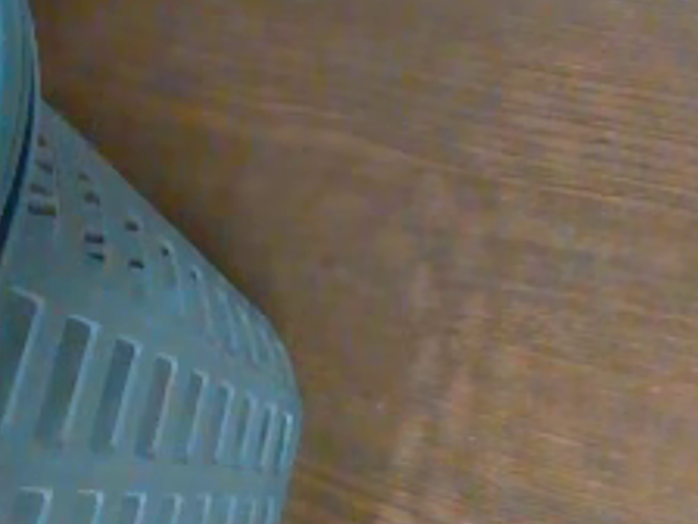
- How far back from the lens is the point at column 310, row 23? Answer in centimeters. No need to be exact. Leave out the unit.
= 50
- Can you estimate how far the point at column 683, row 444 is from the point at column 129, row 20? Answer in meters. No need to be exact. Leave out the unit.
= 0.33
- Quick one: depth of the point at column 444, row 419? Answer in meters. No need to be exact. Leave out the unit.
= 0.42
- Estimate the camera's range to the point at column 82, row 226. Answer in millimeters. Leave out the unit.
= 243
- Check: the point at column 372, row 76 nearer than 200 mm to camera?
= no
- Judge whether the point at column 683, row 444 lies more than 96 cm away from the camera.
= no
